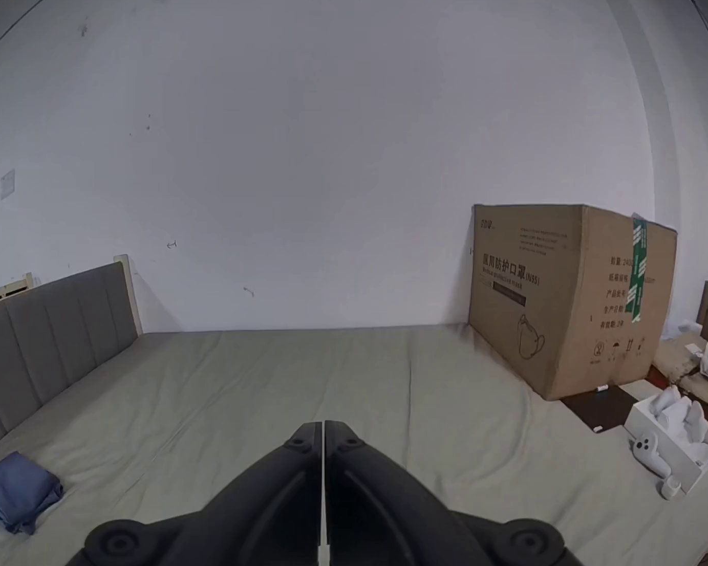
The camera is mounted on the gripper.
I'd like to know the distance between point (218, 205) and point (318, 254). [inches] Leave out the unit.
=> 17.7
I'd like to know the distance between point (487, 202) and point (269, 79). [inches] Leave out the unit.
=> 39.6
I'd like to know the distance between point (122, 324) and point (433, 368). [inches] Leave out the unit.
=> 49.0
How far into the scene is point (318, 254), counting from the camera, in inches? Leave out the unit.
=> 44.3
